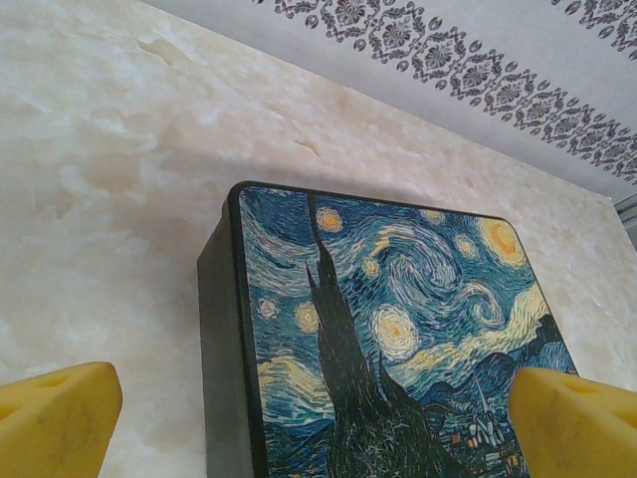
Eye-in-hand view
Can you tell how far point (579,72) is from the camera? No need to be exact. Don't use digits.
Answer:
nineteen inches
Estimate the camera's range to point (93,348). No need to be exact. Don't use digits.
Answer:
nine inches
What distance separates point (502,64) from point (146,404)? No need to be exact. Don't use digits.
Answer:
twenty inches
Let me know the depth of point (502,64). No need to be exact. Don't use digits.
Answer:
eighteen inches
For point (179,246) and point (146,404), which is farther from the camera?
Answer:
point (179,246)
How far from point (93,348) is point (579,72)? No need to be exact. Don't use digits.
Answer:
twenty-three inches
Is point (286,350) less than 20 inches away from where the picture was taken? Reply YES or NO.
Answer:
YES
